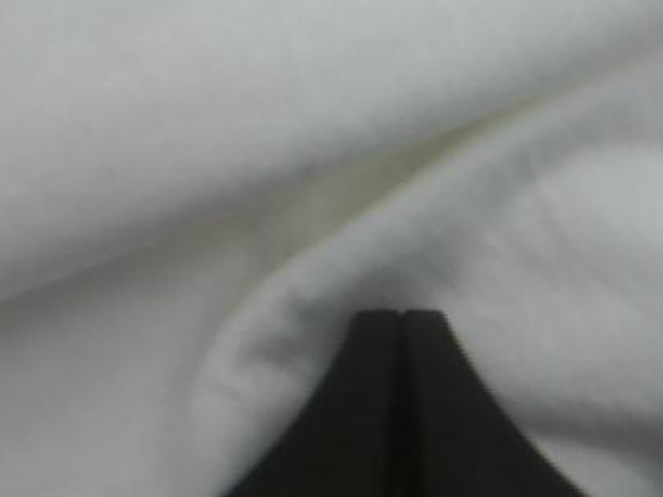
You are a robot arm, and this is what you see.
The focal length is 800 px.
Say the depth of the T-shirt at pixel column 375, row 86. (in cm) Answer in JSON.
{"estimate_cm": 11.0}
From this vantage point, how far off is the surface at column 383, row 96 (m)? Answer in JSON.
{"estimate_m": 0.111}
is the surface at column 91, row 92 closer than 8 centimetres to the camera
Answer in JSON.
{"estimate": false}
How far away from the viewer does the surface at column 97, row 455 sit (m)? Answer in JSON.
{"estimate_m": 0.127}
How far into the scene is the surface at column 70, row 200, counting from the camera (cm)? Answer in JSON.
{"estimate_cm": 11.0}
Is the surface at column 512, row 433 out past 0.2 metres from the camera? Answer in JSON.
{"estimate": false}
